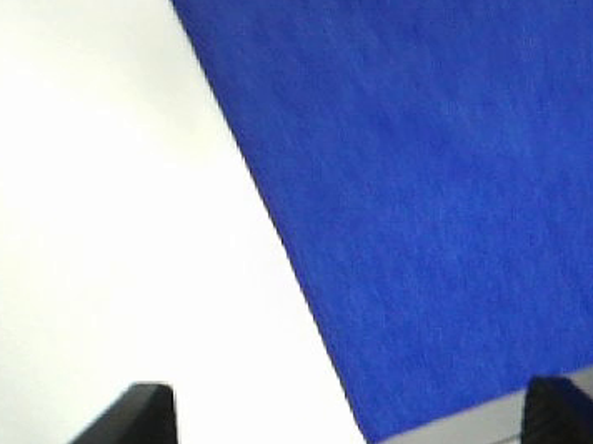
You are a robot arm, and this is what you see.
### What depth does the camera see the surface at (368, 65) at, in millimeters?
Around 257mm.

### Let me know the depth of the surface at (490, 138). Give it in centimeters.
That's 27.0cm.

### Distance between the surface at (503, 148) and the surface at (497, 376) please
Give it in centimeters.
Looks like 9.1cm.

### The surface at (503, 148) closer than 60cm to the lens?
yep

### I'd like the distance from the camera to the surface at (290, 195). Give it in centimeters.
The camera is 27.1cm from the surface at (290, 195).

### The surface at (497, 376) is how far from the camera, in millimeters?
That's 308mm.

